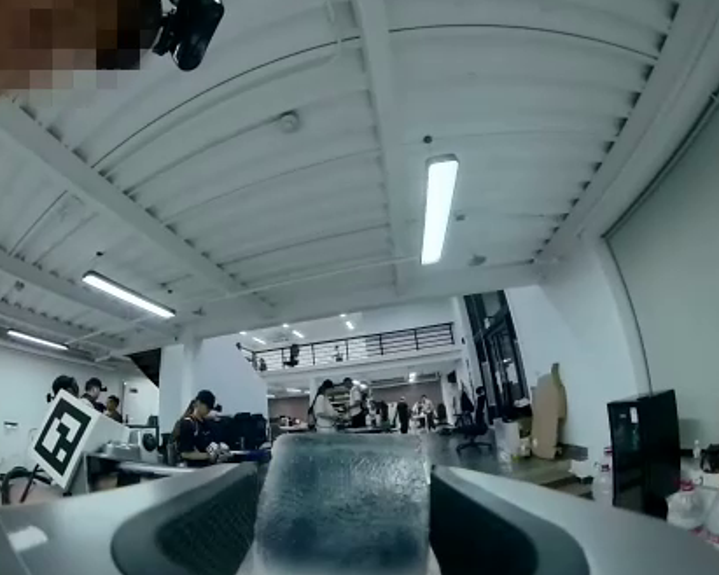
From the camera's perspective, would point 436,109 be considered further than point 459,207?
No

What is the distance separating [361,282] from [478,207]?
5.680 feet

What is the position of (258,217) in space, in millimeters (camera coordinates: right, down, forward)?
(-867, -626, 2223)

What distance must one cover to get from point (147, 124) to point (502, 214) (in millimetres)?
2985

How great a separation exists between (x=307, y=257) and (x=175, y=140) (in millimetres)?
1711

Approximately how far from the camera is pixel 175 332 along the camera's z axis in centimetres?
402.1

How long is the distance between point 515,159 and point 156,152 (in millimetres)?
2588

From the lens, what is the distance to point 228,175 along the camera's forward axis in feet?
5.835

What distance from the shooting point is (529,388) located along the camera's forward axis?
3869 millimetres

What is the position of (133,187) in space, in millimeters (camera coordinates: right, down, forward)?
(-1672, -832, 1615)

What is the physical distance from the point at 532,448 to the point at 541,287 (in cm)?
238.5

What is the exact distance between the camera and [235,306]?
12.226 ft

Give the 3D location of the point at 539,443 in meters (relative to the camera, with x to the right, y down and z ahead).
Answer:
(2.630, 2.101, 2.947)

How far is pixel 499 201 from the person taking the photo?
236.8 centimetres

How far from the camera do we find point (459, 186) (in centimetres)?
217.1

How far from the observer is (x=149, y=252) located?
2.314m

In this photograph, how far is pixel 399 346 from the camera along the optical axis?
5767 millimetres

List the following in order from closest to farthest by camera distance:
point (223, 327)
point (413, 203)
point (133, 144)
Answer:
point (133, 144) < point (413, 203) < point (223, 327)

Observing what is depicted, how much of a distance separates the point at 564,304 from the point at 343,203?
9.717 feet

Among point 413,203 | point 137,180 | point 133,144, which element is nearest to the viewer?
point 133,144

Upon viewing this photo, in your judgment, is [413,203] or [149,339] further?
[149,339]

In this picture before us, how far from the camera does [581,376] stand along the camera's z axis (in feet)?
8.371
